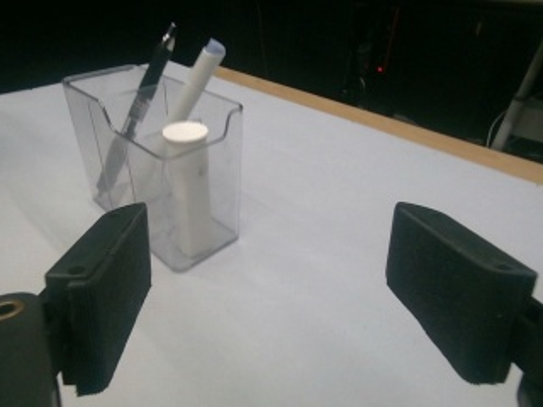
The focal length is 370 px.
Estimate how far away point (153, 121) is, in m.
0.279
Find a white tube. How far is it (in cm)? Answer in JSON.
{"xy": [184, 133], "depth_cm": 21.2}
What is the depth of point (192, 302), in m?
0.225
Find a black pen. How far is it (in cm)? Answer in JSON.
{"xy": [163, 48], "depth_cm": 25.6}
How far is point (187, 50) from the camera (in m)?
0.884
